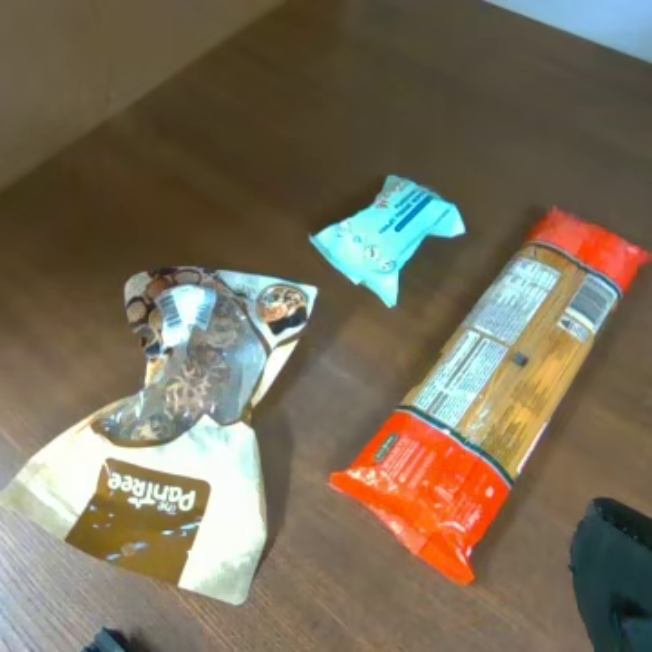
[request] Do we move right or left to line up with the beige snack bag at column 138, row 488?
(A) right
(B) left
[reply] B
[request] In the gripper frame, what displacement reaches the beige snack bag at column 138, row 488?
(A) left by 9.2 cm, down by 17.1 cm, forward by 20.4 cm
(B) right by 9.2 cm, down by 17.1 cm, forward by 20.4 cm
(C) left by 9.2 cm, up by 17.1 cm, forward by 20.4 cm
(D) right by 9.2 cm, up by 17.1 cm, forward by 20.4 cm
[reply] A
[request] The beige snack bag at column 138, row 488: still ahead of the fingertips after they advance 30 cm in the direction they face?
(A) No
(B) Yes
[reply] A
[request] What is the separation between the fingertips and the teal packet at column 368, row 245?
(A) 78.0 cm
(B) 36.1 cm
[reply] B
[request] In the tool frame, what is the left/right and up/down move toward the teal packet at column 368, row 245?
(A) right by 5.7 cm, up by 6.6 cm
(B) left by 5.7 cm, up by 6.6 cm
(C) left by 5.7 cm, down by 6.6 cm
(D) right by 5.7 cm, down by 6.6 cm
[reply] D
